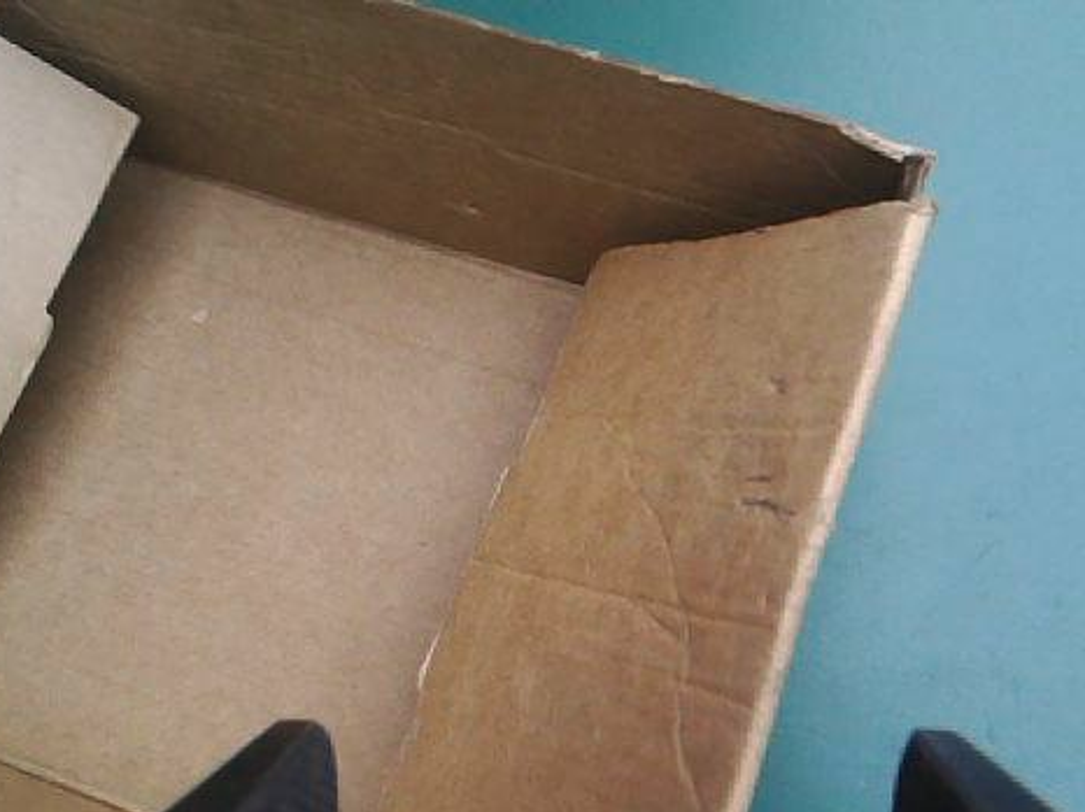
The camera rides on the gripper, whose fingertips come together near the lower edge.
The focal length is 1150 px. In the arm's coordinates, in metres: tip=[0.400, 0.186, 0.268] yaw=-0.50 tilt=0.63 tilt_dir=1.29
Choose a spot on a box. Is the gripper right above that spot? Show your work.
Box: at (434, 429)
Where the gripper would land: (706, 803)
Error right in the picture ≈ -0.076 m
Error up in the picture ≈ 0.101 m
Picture right, in the arm's axes = (cos(yaw), sin(yaw)) = (cos(-0.50), sin(-0.50)) = (0.878, -0.479)
Picture up, in the arm's axes = (-sin(yaw), cos(yaw)) = (0.479, 0.878)
Move = error right * picture right + error up * picture up = -0.076 * (0.878, -0.479) + 0.101 * (0.479, 0.878) = (-0.018, 0.125) m
New position = tip + move = (0.400, 0.186) + (-0.018, 0.125) = (0.382, 0.311) m
Length of the move = sqrt((-0.018)^2 + 0.125^2) = 0.126 m
Lined up (within 0.02 m)? 0.126 >= 0.02, so no
